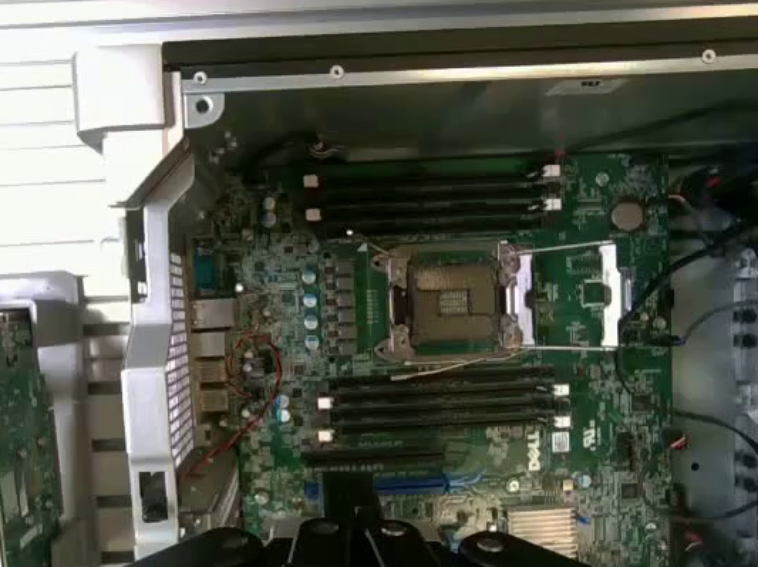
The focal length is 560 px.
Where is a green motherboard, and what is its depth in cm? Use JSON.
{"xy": [485, 427], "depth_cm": 35.9}
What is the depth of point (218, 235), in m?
0.353
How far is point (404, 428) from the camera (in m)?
0.359
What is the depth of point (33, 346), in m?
0.336
